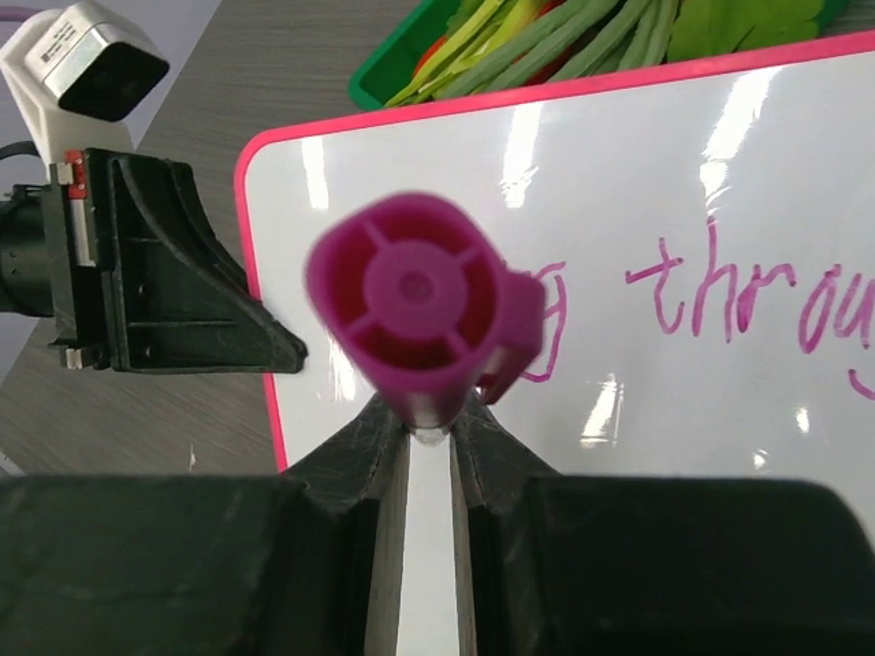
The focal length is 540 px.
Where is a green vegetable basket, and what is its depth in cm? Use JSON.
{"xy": [387, 69], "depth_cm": 42.0}
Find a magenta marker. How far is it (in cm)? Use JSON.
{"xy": [412, 290], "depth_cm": 5.9}
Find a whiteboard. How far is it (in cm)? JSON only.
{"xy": [688, 215], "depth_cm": 18.5}
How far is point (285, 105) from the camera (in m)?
0.543
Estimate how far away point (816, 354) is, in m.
0.177
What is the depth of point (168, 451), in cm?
45.0
